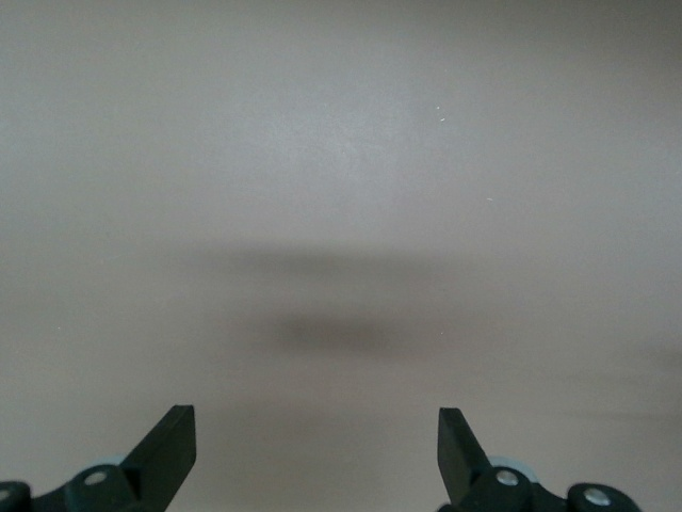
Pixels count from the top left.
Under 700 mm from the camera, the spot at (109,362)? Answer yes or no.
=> Yes.
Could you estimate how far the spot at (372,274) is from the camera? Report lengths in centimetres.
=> 47.0
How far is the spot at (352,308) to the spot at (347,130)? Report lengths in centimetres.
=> 19.7
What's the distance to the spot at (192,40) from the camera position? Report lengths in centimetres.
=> 42.7
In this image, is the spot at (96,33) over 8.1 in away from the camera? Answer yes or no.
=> Yes.
